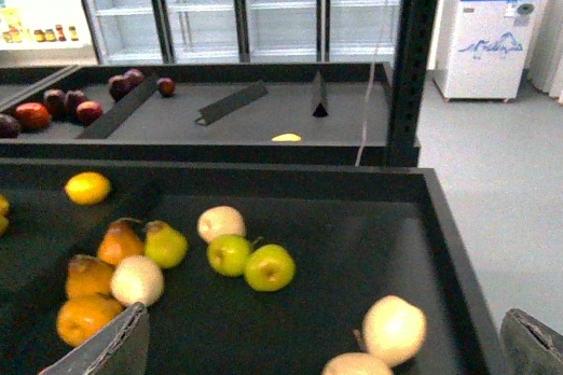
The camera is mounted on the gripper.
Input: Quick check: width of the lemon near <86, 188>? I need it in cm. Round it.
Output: About 9 centimeters across.
